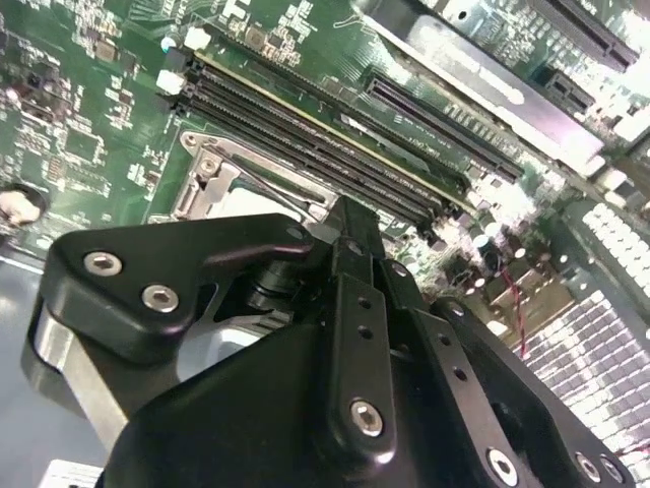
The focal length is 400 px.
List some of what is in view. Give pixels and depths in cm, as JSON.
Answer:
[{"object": "socket", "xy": [215, 178], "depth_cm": 20.2}]

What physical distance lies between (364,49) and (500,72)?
0.077 meters

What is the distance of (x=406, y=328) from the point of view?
10.0cm

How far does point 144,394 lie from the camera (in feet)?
0.221

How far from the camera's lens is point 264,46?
0.170 meters

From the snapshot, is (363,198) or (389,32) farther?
(363,198)

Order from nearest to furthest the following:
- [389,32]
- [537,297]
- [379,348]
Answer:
[379,348] < [389,32] < [537,297]

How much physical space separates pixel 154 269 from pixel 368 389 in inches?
1.82

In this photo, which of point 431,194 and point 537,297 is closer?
point 431,194

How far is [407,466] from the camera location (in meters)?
0.067

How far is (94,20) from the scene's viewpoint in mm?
163

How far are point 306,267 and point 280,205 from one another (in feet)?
0.330

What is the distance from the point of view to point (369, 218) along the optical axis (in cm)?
15.1

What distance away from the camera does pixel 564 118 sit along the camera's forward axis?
4.63 inches

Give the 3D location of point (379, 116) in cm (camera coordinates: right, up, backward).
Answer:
(2.6, 5.9, -19.0)

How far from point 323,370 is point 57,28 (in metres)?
0.181

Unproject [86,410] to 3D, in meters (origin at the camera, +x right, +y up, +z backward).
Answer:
(-0.042, -0.030, -0.071)

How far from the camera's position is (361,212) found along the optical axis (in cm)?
15.0
